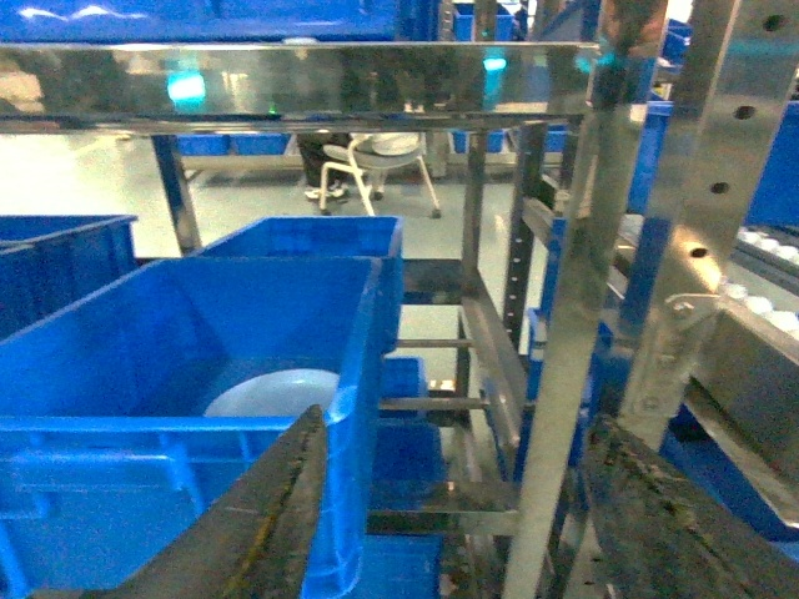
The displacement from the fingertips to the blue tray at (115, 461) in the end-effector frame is 8 in left, 7 in down and 6 in forward.
